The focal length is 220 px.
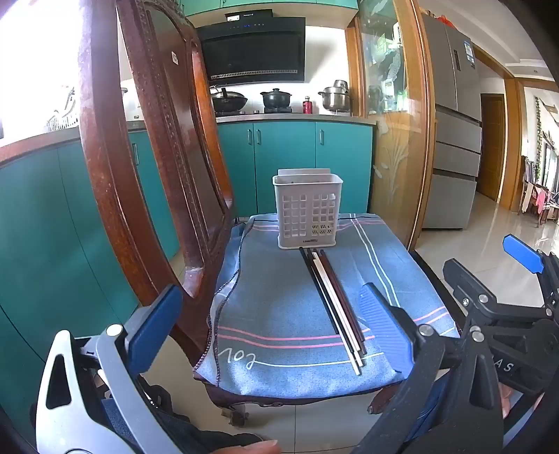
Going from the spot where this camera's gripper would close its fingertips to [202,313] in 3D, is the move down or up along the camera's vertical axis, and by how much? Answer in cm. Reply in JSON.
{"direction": "down", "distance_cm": 9.5}

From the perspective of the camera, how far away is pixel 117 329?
2.42 inches

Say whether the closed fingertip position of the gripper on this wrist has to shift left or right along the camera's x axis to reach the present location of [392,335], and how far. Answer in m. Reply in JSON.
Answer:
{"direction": "right", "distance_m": 0.052}

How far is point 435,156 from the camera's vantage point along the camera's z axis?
118.7cm

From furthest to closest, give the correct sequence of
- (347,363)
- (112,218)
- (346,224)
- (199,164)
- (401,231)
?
(401,231) > (346,224) > (199,164) > (347,363) > (112,218)

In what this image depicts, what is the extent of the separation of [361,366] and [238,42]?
195.7 centimetres

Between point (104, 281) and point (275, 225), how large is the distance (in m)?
0.68

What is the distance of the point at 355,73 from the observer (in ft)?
4.74

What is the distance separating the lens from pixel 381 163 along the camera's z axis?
1299 mm

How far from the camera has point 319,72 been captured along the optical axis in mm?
1548

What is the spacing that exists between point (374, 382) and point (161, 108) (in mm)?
458

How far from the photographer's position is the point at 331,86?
1595 mm

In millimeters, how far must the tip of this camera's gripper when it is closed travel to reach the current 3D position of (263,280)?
276

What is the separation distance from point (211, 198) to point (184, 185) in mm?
108

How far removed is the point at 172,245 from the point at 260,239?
771mm

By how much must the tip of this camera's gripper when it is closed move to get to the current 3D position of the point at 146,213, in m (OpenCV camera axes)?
(-0.121, -0.047, 0.054)

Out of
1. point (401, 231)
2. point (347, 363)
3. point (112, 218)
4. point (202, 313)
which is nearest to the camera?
point (112, 218)

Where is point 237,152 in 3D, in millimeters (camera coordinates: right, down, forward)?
(-230, -505, 1419)

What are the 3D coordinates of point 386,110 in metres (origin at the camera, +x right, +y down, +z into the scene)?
(0.766, -0.760, 1.121)

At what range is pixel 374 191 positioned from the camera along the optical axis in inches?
57.52

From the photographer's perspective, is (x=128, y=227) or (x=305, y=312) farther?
(x=305, y=312)

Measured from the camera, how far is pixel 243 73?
4.907ft

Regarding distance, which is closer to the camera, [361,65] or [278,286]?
[278,286]

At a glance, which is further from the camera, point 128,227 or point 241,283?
point 241,283

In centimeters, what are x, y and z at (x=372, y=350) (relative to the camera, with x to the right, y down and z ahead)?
(14.5, 17.8, 24.2)

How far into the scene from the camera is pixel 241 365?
0.24 metres

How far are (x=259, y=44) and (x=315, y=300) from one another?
5.945ft
